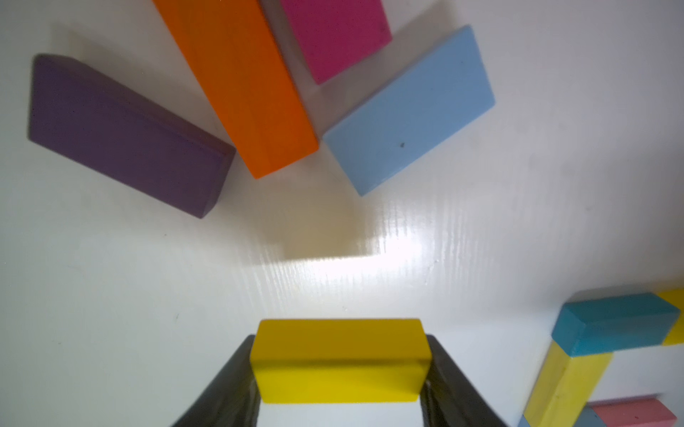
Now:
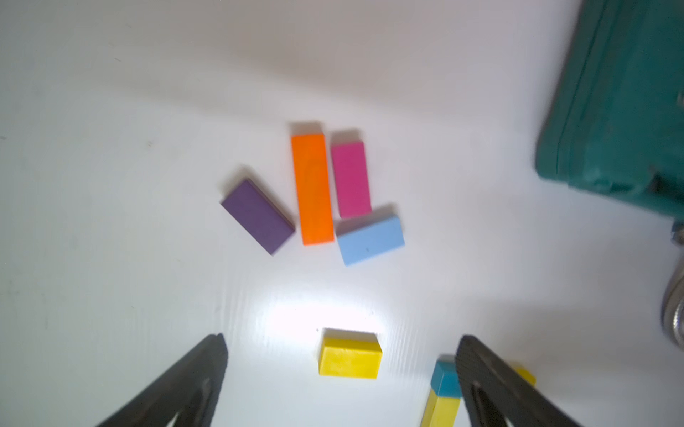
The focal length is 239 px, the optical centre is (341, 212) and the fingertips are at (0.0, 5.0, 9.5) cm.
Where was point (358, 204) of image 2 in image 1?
[355, 36]
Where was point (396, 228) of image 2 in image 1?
[469, 57]
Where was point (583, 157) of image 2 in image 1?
out of view
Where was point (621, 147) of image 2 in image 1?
out of view
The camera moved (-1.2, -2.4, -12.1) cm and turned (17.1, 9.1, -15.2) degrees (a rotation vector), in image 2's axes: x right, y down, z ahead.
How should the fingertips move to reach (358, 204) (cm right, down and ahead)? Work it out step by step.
Match in image 1: (355, 36)
Lens distortion: small
Corrected for the turn = (355, 36) rotated by (-17.1, -9.1, 15.2) degrees = (348, 132)
Shift in y = 132 − 204 = -72 px
Pixels from centre = 132 − 212 = -80 px
Depth = (focal length × move down − pixels from centre × move ahead) ÷ shift = (239 × (-2.4) − (-80) × (-12.1)) ÷ (-72) = (-573.6 − 968) ÷ (-72) = -1541.6 ÷ (-72) = 21.4 cm
Right of the camera = (x − centre x) × depth ÷ focal length = (358 − 341) × 21.4 ÷ 239 = 1.5 cm
Down from the camera = (y − centre y) × depth ÷ focal length = (204 − 212) × 21.4 ÷ 239 = -0.7 cm
Offset = (right, down, depth) − fingertips = (1.5, -0.7, 21.4) − (0.0, 5.0, 9.5) = (1.5, -5.7, 11.9) cm
Between the fingers? no
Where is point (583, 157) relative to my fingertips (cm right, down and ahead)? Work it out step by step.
Match in image 1: out of view, so can't triangulate
Estimated depth ≈ 19.6 cm
Right of the camera ≈ 19.9 cm
Down from the camera ≈ -4.2 cm
Offset = (right, down, depth) − fingertips = (19.9, -4.2, 19.6) − (0.0, 5.0, 9.5) = (19.9, -9.2, 10.1) cm
Between the fingers? no
